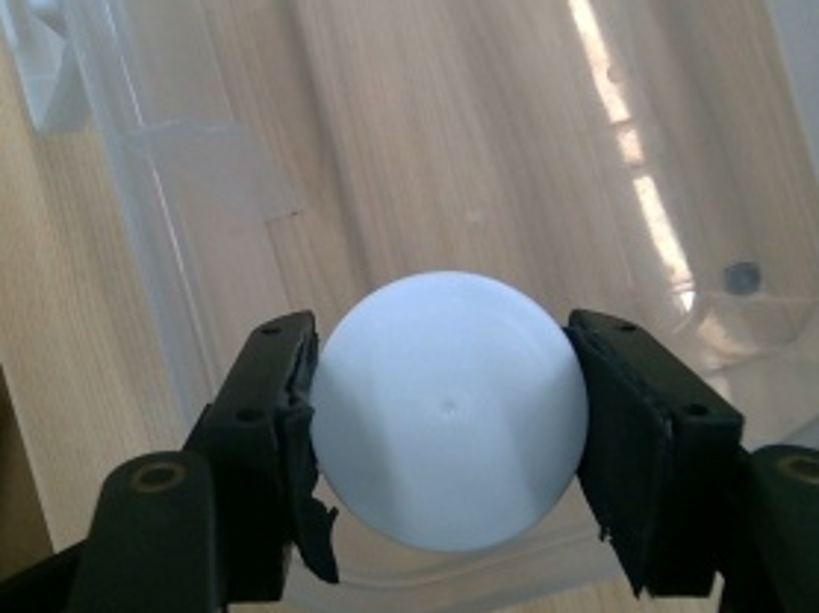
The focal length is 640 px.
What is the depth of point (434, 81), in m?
0.21
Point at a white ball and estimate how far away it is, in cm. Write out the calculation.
Pixel: (446, 390)
Endpoints: (450, 272), (450, 549)
Apparent span = 549 − 272 = 277 px
Actual span ≈ 3.8 cm
Distance from the camera = focal length × actual span / apparent span = 640 × 3.8 / 277 = 8.8 cm
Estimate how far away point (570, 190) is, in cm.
21.2
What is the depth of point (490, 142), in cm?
21.2
